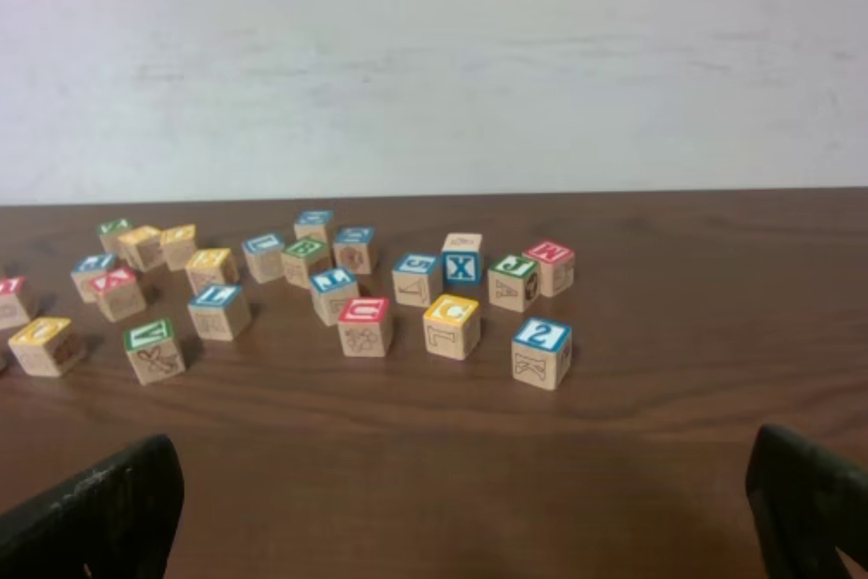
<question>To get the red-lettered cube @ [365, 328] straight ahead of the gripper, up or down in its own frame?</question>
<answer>Move down.</answer>
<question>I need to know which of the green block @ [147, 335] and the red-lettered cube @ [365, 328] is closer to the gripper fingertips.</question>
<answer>That would be the red-lettered cube.</answer>
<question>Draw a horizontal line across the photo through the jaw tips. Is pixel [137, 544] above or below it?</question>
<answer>In the photo, pixel [137, 544] is below the jaw tips.</answer>
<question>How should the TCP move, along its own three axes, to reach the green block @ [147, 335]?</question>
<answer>Go 8.3 inches left, 4.7 inches down and 10.0 inches forward.</answer>
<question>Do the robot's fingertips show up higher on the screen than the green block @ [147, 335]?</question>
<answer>No.</answer>
